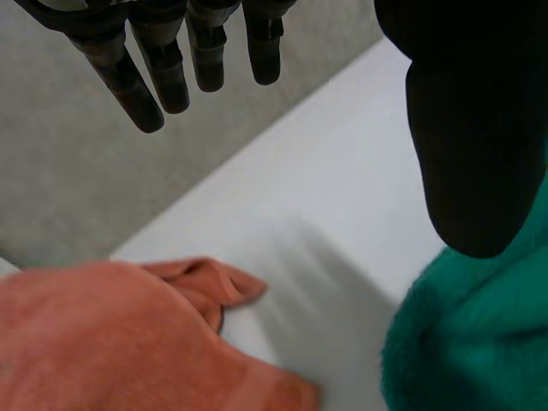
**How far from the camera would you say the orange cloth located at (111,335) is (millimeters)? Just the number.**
264

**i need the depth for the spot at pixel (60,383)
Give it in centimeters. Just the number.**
24.3

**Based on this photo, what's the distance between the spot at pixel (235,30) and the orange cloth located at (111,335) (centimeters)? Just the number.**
50.2

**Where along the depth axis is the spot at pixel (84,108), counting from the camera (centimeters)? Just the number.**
52.7

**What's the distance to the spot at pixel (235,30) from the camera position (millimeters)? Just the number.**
562

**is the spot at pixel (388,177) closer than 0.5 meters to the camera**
yes

